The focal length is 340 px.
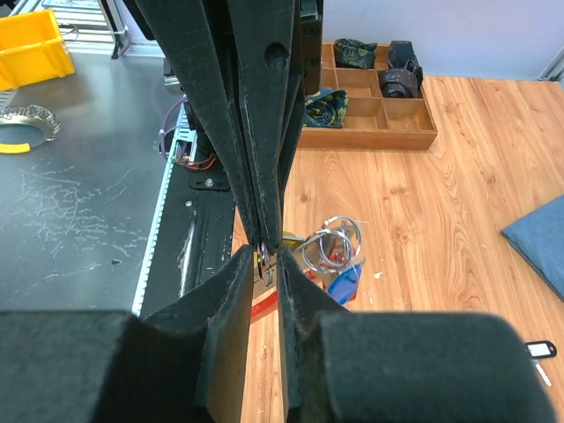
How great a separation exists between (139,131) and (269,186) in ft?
1.956

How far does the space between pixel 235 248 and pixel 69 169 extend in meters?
0.336

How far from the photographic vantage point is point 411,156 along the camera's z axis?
0.650 meters

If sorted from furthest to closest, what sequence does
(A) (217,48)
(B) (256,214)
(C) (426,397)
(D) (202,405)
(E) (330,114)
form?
(E) (330,114) → (B) (256,214) → (A) (217,48) → (D) (202,405) → (C) (426,397)

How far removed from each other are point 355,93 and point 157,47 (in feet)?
1.509

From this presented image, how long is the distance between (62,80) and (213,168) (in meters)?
0.409

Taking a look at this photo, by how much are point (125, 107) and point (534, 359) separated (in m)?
0.808

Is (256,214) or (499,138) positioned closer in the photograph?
(256,214)

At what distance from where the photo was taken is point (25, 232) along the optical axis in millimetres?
534

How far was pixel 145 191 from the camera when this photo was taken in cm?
58.4

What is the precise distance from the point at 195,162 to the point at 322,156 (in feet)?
0.761

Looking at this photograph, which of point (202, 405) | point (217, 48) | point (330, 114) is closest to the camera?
point (202, 405)

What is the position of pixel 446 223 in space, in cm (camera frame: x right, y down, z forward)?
(28.3, 2.4, 57.8)

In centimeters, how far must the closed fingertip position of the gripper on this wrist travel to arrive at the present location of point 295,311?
7.1

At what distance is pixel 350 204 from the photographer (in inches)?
23.22

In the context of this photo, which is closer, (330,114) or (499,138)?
(330,114)

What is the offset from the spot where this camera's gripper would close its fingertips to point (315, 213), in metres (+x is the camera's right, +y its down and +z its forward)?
(0.066, -0.012, 0.427)

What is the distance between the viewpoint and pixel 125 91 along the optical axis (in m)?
0.707

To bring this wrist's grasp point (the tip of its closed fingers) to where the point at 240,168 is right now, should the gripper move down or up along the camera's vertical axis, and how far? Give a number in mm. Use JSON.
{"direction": "up", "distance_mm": 35}

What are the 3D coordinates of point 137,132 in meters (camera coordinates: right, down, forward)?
(-0.271, -0.146, 0.651)

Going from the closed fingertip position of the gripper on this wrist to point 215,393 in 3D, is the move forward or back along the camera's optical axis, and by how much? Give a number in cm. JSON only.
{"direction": "back", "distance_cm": 8.5}

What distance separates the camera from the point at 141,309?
19.00 inches

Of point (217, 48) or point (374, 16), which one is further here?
point (374, 16)

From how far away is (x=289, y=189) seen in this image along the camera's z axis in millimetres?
598

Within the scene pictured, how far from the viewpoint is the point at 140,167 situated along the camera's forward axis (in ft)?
1.997

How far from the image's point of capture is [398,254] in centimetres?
54.5

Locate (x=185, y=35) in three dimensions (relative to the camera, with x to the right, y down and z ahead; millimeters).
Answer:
(-30, -55, 107)
